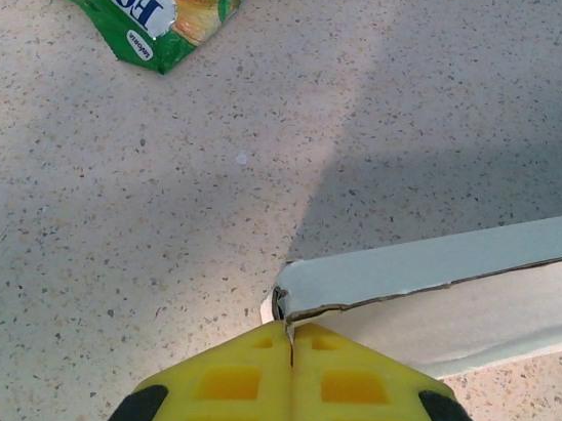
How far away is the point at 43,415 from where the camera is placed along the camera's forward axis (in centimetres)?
19.9

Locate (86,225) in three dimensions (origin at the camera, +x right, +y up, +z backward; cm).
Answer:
(-11.3, -0.9, -23.3)

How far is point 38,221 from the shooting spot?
23.2cm

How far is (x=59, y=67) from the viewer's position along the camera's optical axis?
269 millimetres

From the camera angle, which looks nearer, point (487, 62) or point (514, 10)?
point (487, 62)

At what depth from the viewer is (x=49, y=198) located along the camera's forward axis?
0.237m

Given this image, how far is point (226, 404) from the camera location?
6.1cm

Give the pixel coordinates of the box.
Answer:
(451, 274)

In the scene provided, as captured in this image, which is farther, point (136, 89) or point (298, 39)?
point (298, 39)

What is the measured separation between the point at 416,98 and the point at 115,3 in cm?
22.0

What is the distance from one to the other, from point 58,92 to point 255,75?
131mm

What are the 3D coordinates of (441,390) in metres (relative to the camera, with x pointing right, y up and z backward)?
(0.026, -0.029, -0.063)

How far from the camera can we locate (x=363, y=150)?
0.262m

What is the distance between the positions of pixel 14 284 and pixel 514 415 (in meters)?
0.279

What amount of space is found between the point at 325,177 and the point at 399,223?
54 mm

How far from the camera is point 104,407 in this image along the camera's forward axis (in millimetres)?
202

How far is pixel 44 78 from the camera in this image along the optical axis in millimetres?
265

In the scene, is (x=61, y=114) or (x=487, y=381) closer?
(x=487, y=381)
